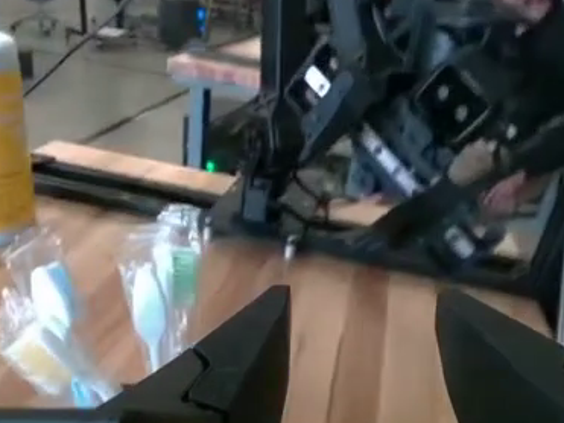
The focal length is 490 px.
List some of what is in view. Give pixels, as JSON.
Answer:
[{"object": "person", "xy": [543, 44]}]

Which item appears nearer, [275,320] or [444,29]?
[275,320]

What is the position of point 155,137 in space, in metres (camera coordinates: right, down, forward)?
(-0.867, -0.508, 3.507)

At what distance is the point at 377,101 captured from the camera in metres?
0.35

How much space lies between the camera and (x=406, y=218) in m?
0.32

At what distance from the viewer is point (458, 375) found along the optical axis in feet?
0.29

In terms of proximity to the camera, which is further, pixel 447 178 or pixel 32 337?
pixel 447 178

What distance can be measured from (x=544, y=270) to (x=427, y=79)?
0.35m

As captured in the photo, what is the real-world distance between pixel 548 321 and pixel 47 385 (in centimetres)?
54.2

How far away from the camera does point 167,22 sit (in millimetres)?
5054

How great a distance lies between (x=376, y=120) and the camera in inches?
13.79

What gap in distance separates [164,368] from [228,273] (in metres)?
0.52

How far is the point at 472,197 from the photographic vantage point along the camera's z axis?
12.78 inches

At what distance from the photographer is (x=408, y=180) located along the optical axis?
34.0 centimetres

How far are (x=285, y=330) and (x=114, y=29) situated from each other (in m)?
5.84

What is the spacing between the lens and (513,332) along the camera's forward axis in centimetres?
7.8

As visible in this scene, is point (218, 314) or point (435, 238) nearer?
point (435, 238)

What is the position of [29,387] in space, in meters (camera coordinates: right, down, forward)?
(-0.202, 0.141, 0.403)
